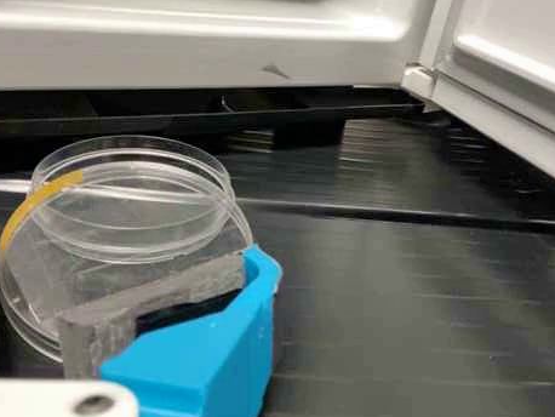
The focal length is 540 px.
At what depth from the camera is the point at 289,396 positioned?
0.185 metres

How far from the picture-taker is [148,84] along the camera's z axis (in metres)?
0.321

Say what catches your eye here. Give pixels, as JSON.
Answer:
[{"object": "dish", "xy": [131, 205]}]

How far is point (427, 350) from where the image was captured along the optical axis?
0.215 metres

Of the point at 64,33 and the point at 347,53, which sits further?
the point at 347,53

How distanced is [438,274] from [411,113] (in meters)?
0.187

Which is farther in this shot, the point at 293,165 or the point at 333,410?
the point at 293,165

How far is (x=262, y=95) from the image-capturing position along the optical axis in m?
0.371

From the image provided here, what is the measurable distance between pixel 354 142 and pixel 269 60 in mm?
86

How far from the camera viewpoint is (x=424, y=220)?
31.4 cm

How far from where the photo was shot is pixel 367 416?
0.183 metres

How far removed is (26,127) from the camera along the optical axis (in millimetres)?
289

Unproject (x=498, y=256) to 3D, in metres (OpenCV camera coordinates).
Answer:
(0.115, 0.025, 0.285)

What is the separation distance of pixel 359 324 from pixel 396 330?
0.61 inches

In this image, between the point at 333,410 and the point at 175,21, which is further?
the point at 175,21

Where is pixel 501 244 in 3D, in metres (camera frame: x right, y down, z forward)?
(0.121, 0.019, 0.296)

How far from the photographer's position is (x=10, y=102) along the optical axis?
301 mm

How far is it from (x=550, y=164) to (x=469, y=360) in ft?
0.399
